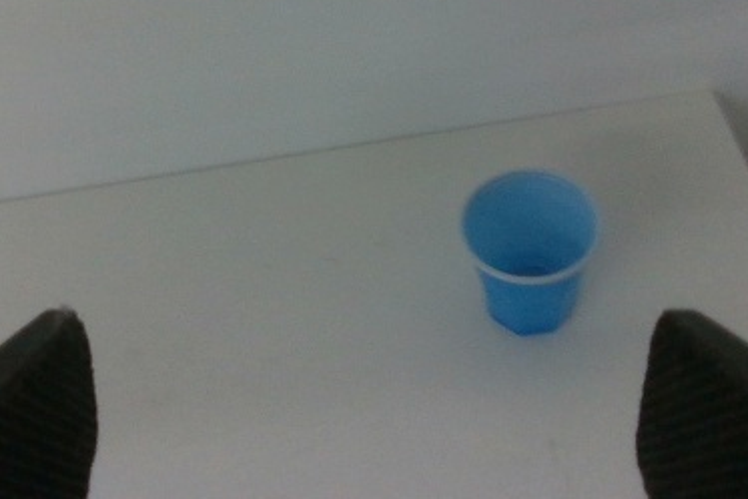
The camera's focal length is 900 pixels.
**The cup near (530, 219) sideways from the fingers: how far?**
I'd say 10.9 cm to the right.

**Estimate the distance from the camera to the cup near (530, 219).**
Estimated at 49.3 cm.

